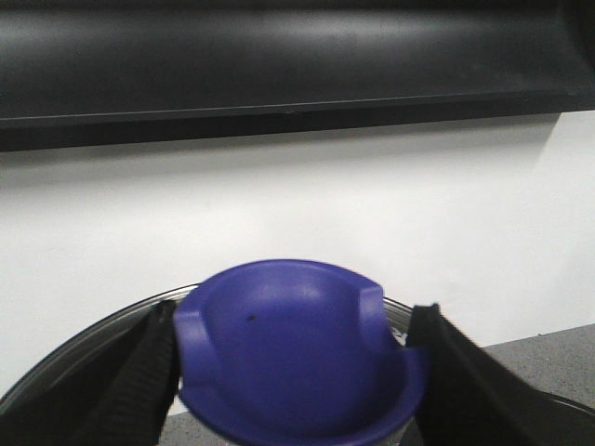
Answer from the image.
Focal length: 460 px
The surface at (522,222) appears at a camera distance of 514 mm.
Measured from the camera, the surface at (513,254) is 527 mm away.
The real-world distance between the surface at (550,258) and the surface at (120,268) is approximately 475 mm.
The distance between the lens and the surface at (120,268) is 410 mm.
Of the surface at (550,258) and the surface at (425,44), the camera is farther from the surface at (550,258).
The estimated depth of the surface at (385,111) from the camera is 354 mm.
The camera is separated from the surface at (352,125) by 354 mm.
